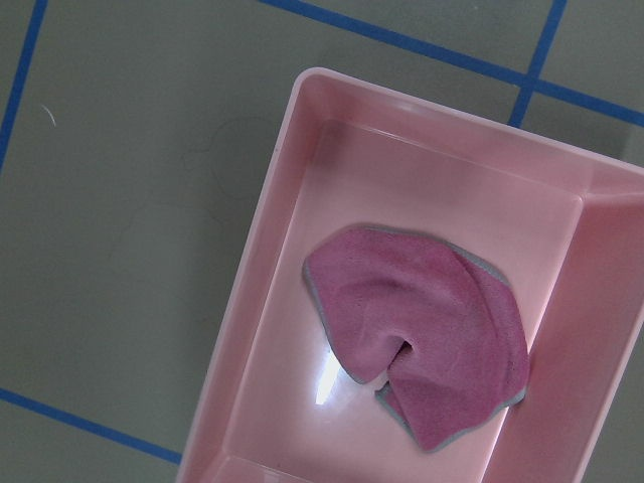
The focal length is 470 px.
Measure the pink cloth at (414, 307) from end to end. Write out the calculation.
Physical span ≈ 18.3 cm
Edges: (368, 227), (482, 423)
Span in pixels = √((482 - 368)² + (423 - 227)²) = 227 px
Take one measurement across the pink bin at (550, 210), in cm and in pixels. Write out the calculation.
Physical span ≈ 24.2 cm
Edges: (237, 271), (616, 385)
Span in pixels = √((616 - 237)² + (385 - 271)²) = 396 px
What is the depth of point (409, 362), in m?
0.328
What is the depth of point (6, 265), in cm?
41.2
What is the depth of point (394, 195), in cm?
38.3
